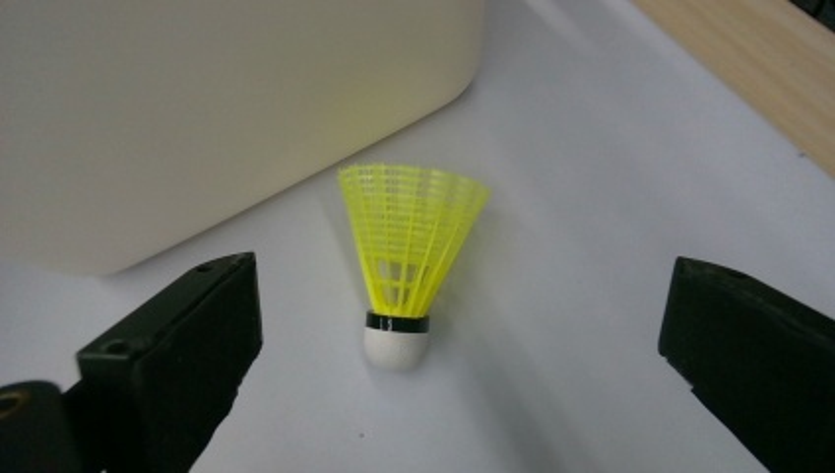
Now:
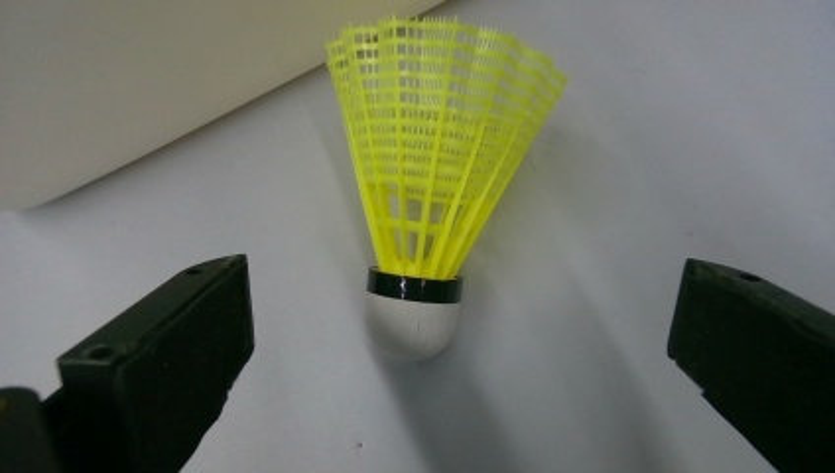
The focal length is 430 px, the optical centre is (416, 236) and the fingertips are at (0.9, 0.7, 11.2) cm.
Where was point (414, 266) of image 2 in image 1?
[397, 309]
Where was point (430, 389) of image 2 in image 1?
[413, 393]
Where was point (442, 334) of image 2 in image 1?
[417, 353]
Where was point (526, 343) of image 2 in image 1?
[476, 359]
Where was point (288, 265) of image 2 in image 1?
[305, 310]
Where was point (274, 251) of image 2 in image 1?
[295, 301]
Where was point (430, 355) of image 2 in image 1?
[411, 369]
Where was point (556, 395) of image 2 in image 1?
[498, 394]
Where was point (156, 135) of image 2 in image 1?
[212, 220]
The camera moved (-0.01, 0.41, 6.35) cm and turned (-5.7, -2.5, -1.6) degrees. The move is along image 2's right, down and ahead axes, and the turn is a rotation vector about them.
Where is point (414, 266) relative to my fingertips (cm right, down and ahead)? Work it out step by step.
In image 1: (397, 309)
Lens distortion: small
With the camera's turn undone = (397, 309) rotated by (5.7, 2.5, 1.6) degrees = (414, 265)
Disparity in y = 265 − 266 = -1 px, too small to triangulate
Depth by eye ≈ 11.2 cm
Right of the camera = (x − centre x) × depth ÷ focal length = (414 − 416) × 11.2 ÷ 430 = -0.1 cm
Down from the camera = (y − centre y) × depth ÷ focal length = (266 − 236) × 11.2 ÷ 430 = 0.8 cm
From the fingertips = (right, down, depth) − fingertips = (-0.1, 0.8, 11.2) − (0.9, 0.7, 11.2) = (-1.0, 0.1, 0.0) cm
Would the fingertips close on that exact spot? yes
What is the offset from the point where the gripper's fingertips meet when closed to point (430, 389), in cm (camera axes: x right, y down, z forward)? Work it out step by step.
In image 1: (413, 393)
Lens distortion: small
With the camera's turn undone = (413, 393) rotated by (5.7, 2.5, 1.6) degrees = (428, 346)
Disparity in y = 346 − 389 = -43 px
Pixels from centre = 346 − 236 = 110 px
Depth = (focal length × move down − pixels from centre × move ahead) ÷ disparity = (430 × 0.41 − 110 × 6.35) ÷ (-43) = (176.3 − 698.5) ÷ (-43) = -522.2 ÷ (-43) = 12.1 cm
Right of the camera = (x − centre x) × depth ÷ focal length = (430 − 416) × 12.1 ÷ 430 = 0.4 cm
Down from the camera = (y − centre y) × depth ÷ focal length = (389 − 236) × 12.1 ÷ 430 = 4.3 cm
From the fingertips = (right, down, depth) − fingertips = (0.4, 4.3, 12.1) − (0.9, 0.7, 11.2) = (-0.5, 3.6, 0.9) cm
Would the fingertips close on that exact spot? no
